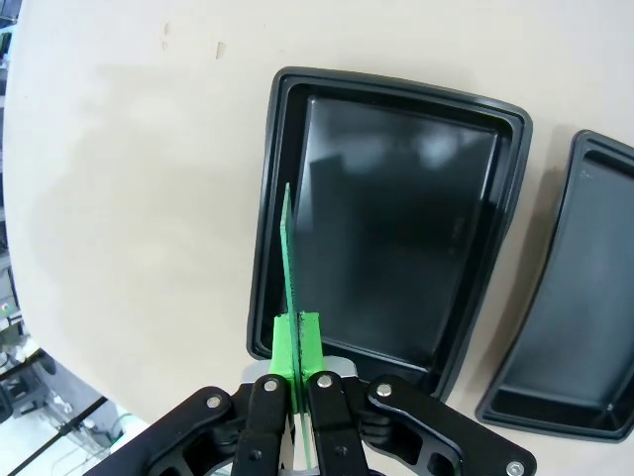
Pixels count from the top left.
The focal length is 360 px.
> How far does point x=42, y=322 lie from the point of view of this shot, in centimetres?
39.6 cm
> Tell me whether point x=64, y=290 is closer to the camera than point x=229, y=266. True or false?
false
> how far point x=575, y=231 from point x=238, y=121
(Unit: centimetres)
22.8 cm
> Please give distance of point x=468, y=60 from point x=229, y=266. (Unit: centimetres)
21.3 cm
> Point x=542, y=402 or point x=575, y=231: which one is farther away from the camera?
point x=542, y=402
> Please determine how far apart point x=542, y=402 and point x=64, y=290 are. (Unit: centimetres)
48.8 cm
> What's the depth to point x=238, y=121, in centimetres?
22.8 cm
